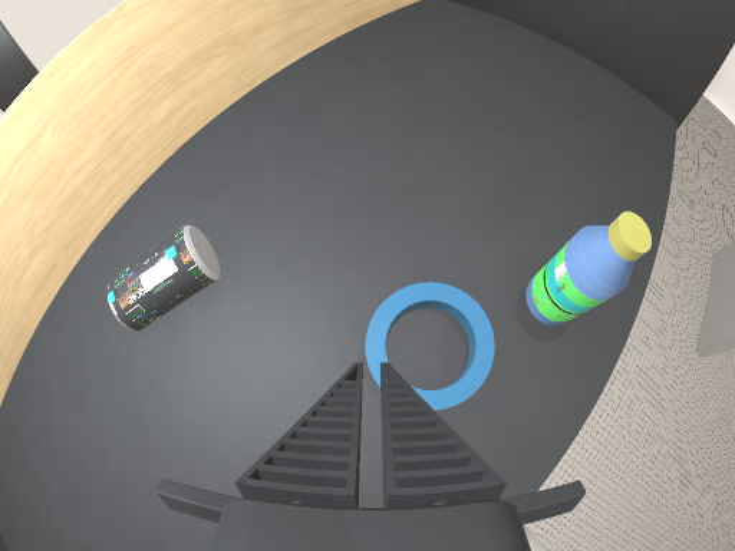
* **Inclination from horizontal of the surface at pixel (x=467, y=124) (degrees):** 0°
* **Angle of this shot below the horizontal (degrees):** 68°
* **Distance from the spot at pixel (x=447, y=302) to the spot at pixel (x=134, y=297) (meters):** 0.300 m
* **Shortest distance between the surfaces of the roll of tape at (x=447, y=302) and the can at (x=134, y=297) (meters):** 0.161 m
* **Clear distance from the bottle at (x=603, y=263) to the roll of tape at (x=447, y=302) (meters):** 0.052 m
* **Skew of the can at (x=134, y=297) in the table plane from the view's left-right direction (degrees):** 30°
